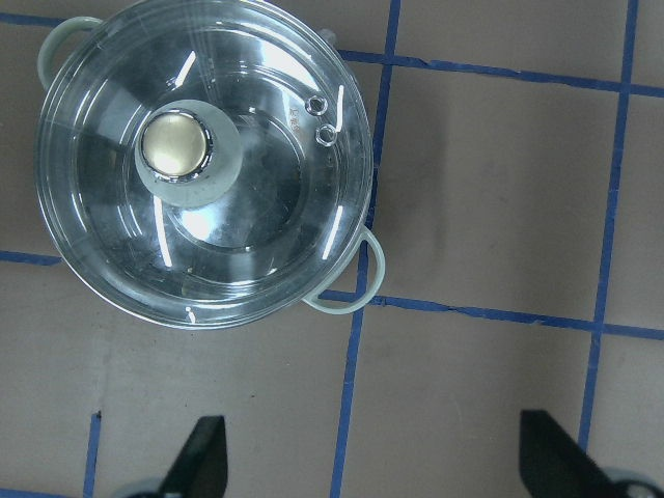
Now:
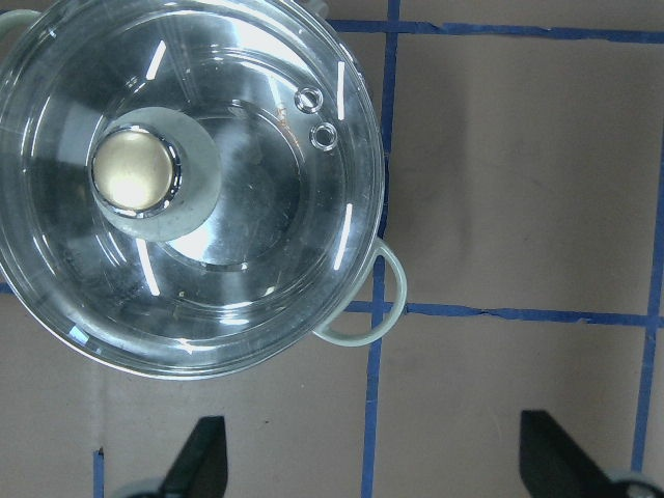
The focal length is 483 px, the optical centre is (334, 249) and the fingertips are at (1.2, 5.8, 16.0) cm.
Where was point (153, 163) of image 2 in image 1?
[191, 140]
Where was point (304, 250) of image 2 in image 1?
[301, 237]
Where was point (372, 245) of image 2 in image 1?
[359, 228]
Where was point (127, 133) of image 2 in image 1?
[173, 115]
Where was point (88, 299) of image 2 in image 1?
[114, 260]
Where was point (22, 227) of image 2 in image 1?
[65, 192]
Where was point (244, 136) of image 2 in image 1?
[256, 138]
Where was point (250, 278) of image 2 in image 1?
[252, 260]
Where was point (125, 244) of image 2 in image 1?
[143, 218]
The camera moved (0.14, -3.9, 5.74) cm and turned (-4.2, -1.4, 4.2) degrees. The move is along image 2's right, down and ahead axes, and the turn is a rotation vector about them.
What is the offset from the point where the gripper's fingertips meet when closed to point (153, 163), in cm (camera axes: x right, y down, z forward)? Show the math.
Match in image 1: (191, 140)
Lens distortion: small
Corrected for the turn = (191, 140) rotated by (4.2, 1.4, -4.2) degrees = (192, 114)
Shift in y = 114 - 163 = -49 px
Pixels from centre = 114 - 249 = -135 px
Depth = (focal length * move down - pixels from centre * move ahead) / shift = (483 * (-3.9) - (-135) * 5.74) / (-49) = (-1883.7 - (-774.9)) / (-49) = -1108.8 / (-49) = 22.6 cm
Right of the camera = (x - centre x) * depth / focal length = (153 - 334) * 22.6 / 483 = -8.5 cm
Down from the camera = (y - centre y) * depth / focal length = (163 - 249) * 22.6 / 483 = -4.0 cm
From the fingertips = (right, down, depth) - fingertips = (-8.5, -4.0, 22.6) - (1.2, 5.8, 16.0) = (-9.7, -9.8, 6.6) cm
Between the fingers? no
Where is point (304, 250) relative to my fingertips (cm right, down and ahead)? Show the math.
Match in image 1: (301, 237)
Lens distortion: small
Corrected for the turn = (301, 237) rotated by (4.2, 1.4, -4.2) degrees = (311, 204)
Shift in y = 204 - 250 = -46 px
Pixels from centre = 204 - 249 = -45 px
Depth = (focal length * move down - pixels from centre * move ahead) / shift = (483 * (-3.9) - (-45) * 5.74) / (-46) = (-1883.7 - (-258.3)) / (-46) = -1625.4 / (-46) = 35.3 cm
Right of the camera = (x - centre x) * depth / focal length = (304 - 334) * 35.3 / 483 = -2.2 cm
Down from the camera = (y - centre y) * depth / focal length = (250 - 249) * 35.3 / 483 = 0.1 cm
From the fingertips = (right, down, depth) - fingertips = (-2.2, 0.1, 35.3) - (1.2, 5.8, 16.0) = (-3.4, -5.7, 19.3) cm
Between the fingers? no
